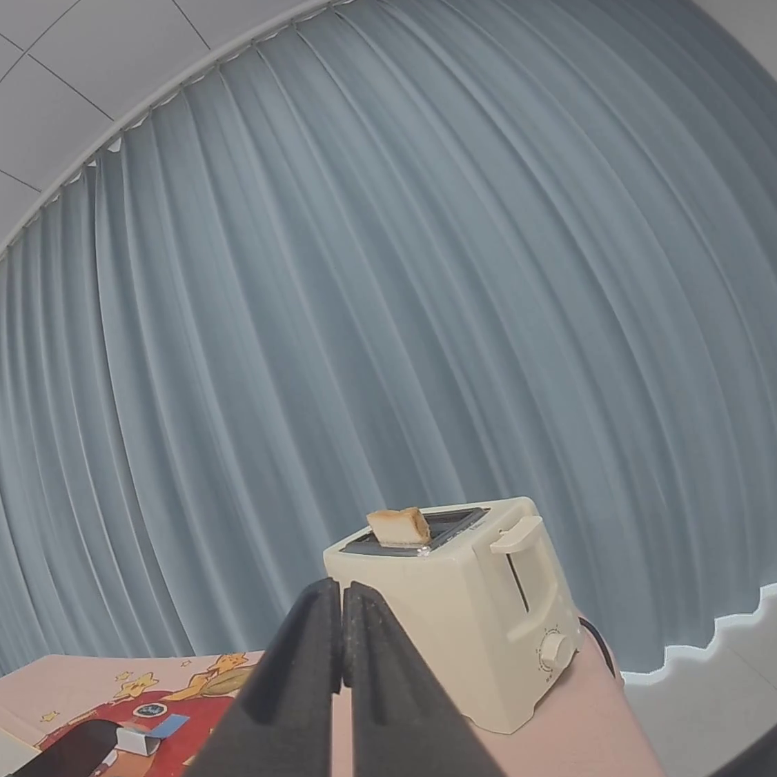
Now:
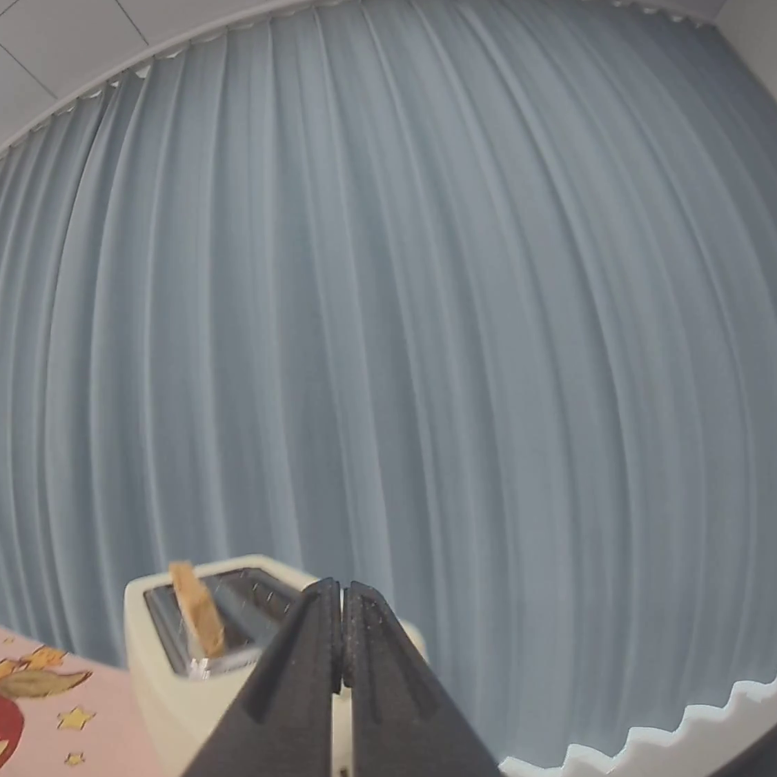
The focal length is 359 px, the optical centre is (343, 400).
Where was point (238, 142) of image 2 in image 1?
[232, 190]
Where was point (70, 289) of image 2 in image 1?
[119, 359]
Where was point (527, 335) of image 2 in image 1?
[534, 295]
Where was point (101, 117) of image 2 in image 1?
[92, 197]
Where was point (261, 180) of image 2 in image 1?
[267, 219]
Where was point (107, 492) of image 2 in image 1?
[208, 525]
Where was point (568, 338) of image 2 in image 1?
[569, 288]
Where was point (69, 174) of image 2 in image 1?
[79, 256]
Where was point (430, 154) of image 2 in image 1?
[408, 159]
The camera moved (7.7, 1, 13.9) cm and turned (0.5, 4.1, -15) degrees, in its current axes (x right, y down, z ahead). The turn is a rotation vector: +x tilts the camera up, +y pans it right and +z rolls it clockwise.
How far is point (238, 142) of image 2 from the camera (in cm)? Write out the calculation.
In image 1: (232, 190)
Lens distortion: too large to triangulate
Depth by eye ≈ 101.1 cm
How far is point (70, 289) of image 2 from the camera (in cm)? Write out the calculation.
In image 1: (119, 359)
Lens distortion: too large to triangulate
Depth by eye ≈ 100.5 cm
